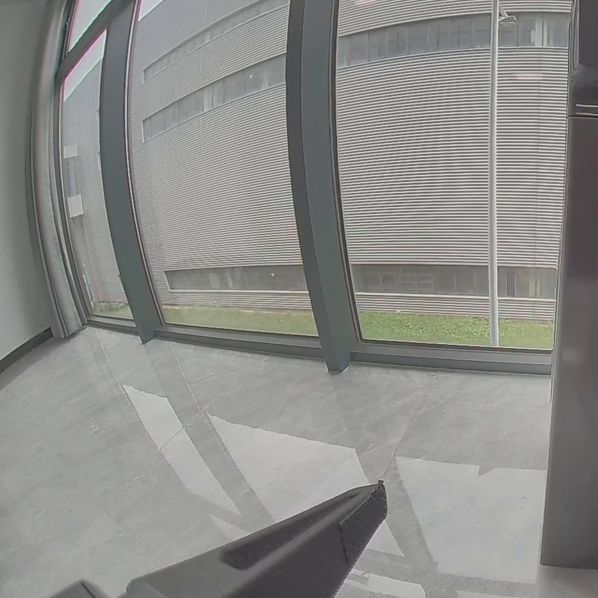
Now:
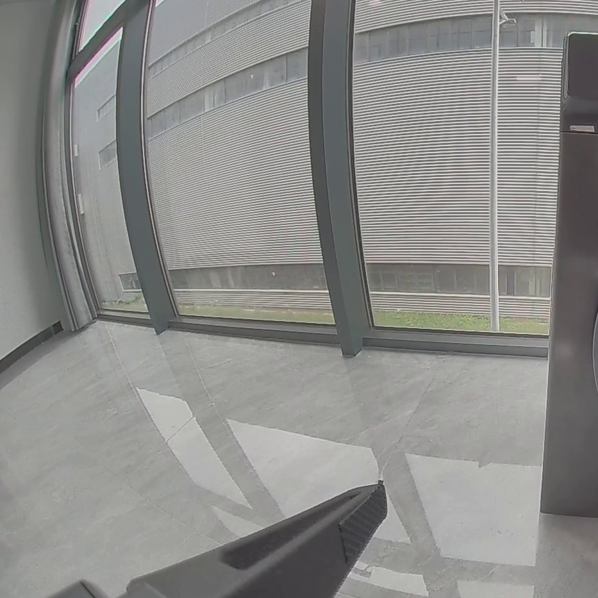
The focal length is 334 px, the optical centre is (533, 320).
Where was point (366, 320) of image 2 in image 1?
[353, 333]
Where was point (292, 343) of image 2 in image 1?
[277, 357]
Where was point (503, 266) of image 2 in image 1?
[503, 268]
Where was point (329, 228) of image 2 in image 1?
[310, 235]
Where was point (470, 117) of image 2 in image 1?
[463, 112]
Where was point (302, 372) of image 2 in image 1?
[284, 390]
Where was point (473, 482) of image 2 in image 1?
[466, 525]
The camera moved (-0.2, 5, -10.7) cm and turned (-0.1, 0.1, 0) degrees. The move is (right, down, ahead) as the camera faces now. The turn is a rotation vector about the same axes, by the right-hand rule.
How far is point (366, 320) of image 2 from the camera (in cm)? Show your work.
In image 1: (353, 333)
Lens distortion: too large to triangulate
Estimated depth ≈ 131.2 cm
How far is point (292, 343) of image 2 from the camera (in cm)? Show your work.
In image 1: (277, 357)
Lens distortion: too large to triangulate
Estimated depth ≈ 130.4 cm
